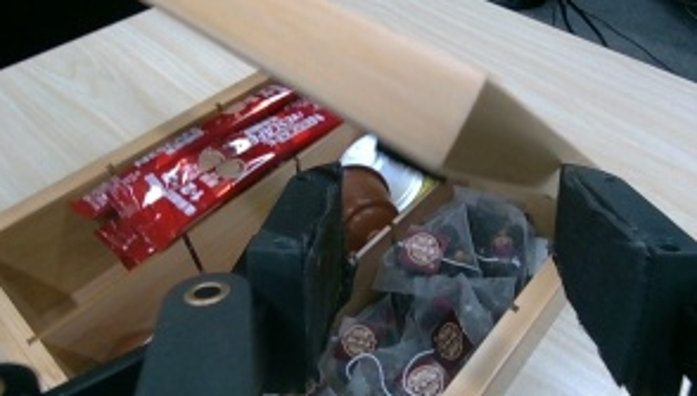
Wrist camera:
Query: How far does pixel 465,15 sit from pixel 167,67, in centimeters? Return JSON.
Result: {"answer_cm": 29.8}
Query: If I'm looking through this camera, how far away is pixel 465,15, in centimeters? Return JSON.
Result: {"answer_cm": 52.2}
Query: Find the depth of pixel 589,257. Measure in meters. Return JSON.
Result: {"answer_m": 0.080}
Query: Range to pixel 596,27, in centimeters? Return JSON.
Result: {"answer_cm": 166.5}
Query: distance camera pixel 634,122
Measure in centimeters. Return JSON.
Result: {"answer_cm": 40.1}
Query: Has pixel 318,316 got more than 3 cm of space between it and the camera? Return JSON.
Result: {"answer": true}
